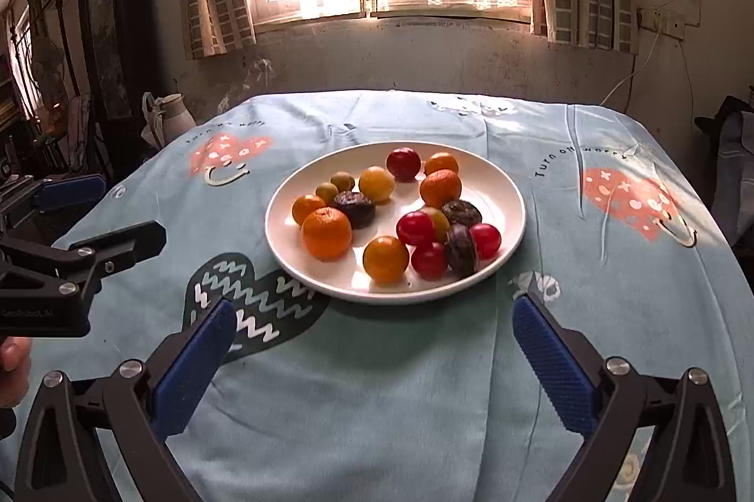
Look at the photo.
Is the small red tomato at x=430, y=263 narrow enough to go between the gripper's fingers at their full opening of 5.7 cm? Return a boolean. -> true
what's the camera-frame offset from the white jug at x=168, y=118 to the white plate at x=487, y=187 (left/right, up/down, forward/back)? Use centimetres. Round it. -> 83 cm right, 27 cm down, 60 cm back
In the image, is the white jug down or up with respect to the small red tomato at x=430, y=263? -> up
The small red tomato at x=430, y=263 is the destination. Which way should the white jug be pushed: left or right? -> right
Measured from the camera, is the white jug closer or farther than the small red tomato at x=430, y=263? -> farther
